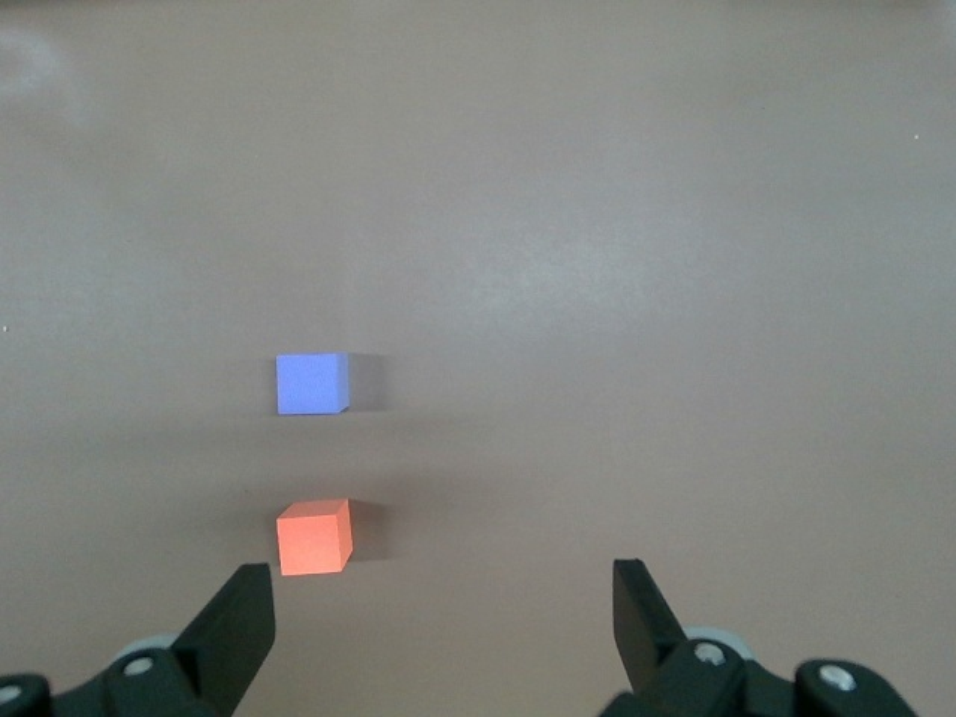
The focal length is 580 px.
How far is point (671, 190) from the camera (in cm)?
64.0
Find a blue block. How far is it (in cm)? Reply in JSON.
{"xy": [309, 380], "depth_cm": 57.8}
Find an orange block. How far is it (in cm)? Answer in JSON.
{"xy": [314, 529], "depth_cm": 59.0}
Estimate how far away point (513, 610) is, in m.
0.66
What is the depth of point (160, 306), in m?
0.63
